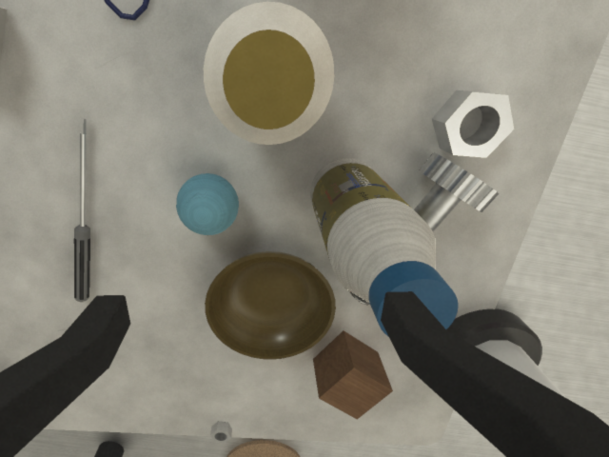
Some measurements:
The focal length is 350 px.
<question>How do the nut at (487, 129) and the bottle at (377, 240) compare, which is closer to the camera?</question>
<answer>The bottle</answer>
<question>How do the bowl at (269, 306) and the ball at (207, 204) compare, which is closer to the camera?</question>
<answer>The ball</answer>
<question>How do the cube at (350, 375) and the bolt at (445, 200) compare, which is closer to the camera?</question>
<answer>The bolt</answer>
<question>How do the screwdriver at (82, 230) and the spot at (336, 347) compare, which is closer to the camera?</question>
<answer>The screwdriver at (82, 230)</answer>
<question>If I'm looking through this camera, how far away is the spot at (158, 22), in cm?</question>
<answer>20.6 centimetres</answer>
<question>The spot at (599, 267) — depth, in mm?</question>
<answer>316 millimetres</answer>
